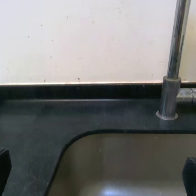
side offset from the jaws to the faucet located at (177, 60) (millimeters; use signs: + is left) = -160
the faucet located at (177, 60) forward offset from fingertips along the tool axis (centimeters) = 29.1
